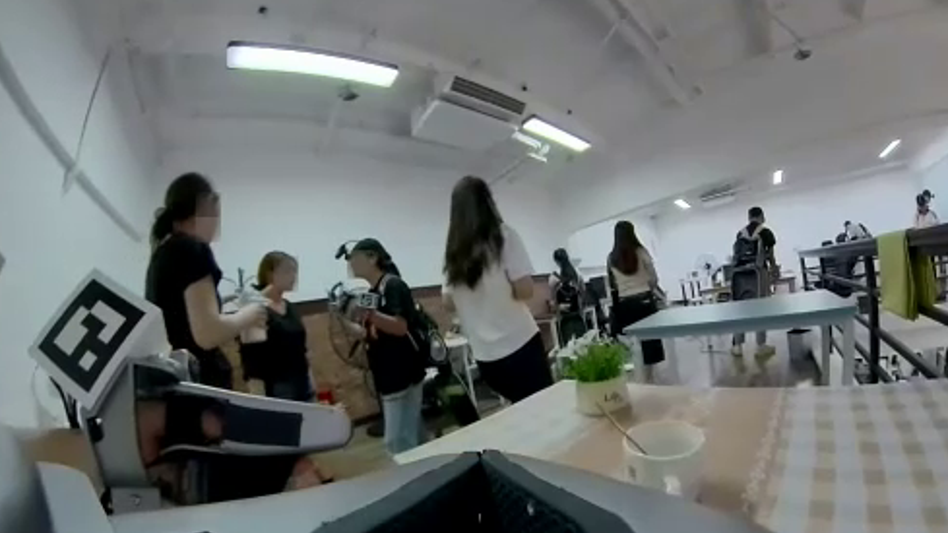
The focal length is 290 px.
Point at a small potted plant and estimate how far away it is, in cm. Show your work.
Position in the image: (594, 361)
Endpoints: (563, 374), (625, 374)
Span in pixels = 625 - 563 = 62 px
Real span ≈ 13.7 cm
Distance = focal length × real span / span in pixels = 290 × 13.7 / 62 = 64.1 cm
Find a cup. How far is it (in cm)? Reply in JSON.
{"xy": [663, 473], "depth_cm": 25.3}
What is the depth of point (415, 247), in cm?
336.0
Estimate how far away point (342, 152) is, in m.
2.87
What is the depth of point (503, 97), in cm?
226.3
